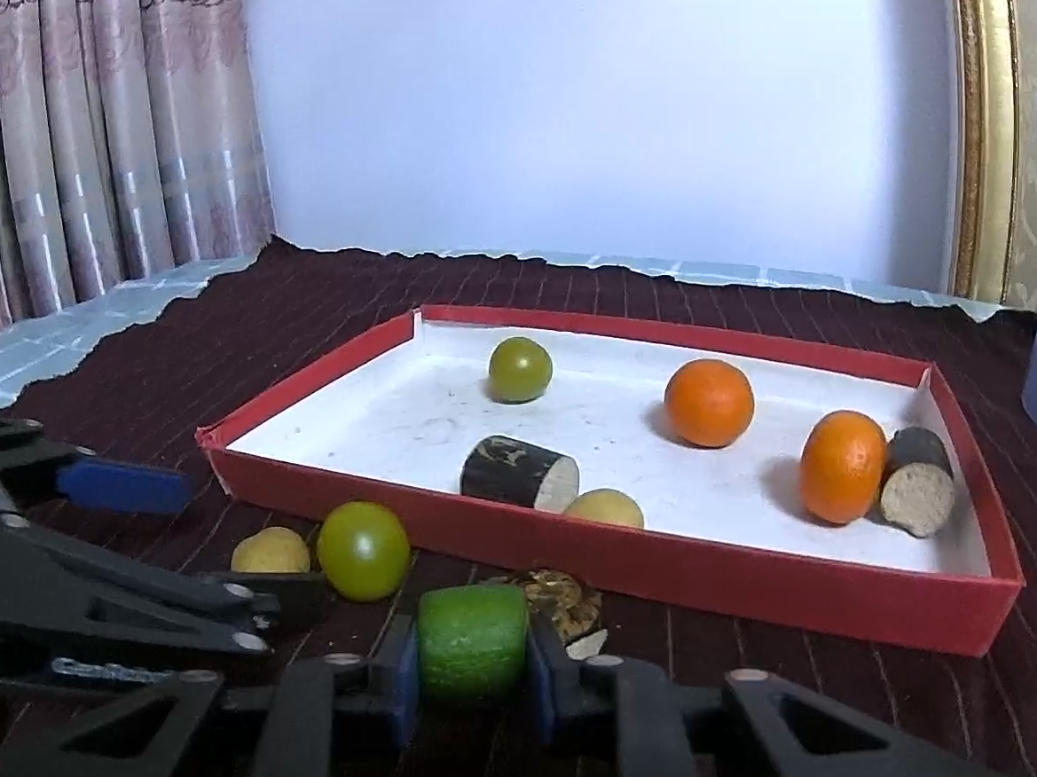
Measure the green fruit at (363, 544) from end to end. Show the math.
True size ≈ 3.3 cm
Opposite edges: (363, 501), (363, 600)
Size in the image = 600 − 501 = 99 px
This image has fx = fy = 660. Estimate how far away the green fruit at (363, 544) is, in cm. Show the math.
Depth = focal length × true size ÷ size in the image = 660 × 3.3 ÷ 99 = 22.0 cm
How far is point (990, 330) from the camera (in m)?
0.411
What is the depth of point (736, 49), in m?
0.676
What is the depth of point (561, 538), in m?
0.207
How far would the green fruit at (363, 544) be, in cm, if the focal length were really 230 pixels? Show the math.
Depth = focal length × true size ÷ size in the image = 230 × 3.3 ÷ 99 = 7.7 cm
